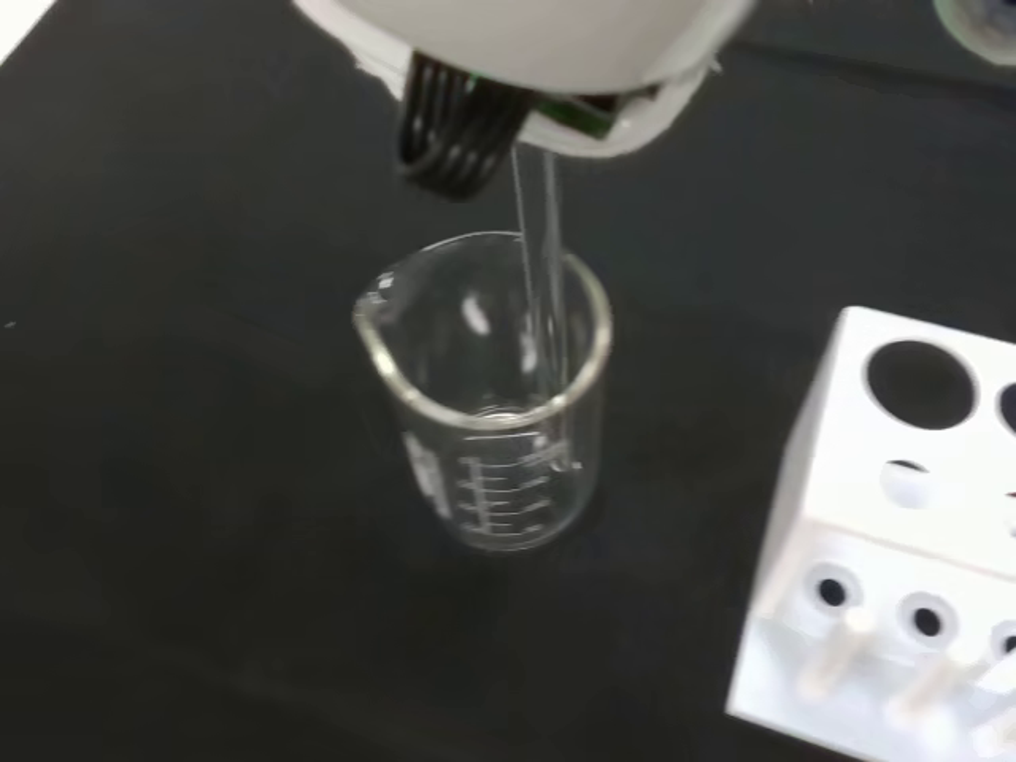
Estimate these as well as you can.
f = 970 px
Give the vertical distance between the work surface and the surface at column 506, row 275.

About 8.5 centimeters.

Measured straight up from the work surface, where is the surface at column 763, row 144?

About 0.0 centimeters.

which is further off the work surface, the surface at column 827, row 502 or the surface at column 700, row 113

The surface at column 827, row 502.

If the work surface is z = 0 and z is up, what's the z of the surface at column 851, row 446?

About 8.7 centimeters.

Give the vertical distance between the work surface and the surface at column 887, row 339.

About 8.5 centimeters.

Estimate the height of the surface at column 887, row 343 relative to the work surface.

About 8.5 centimeters.

